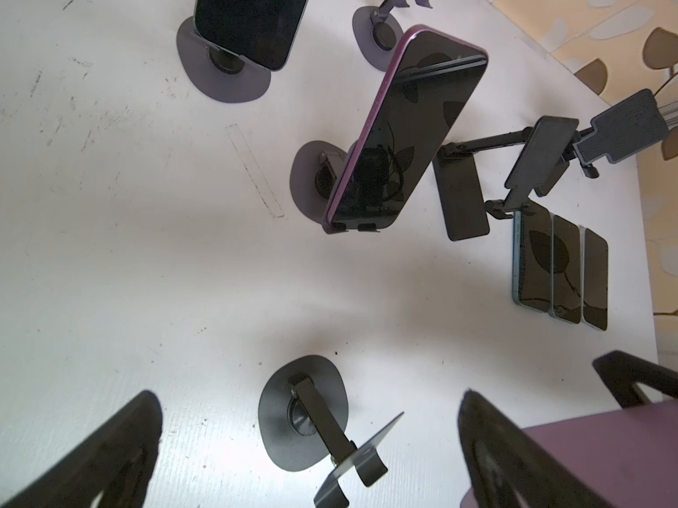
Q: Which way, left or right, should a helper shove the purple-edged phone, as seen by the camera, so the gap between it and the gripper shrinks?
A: Left.
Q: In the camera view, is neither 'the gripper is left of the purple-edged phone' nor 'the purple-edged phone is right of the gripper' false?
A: Yes.
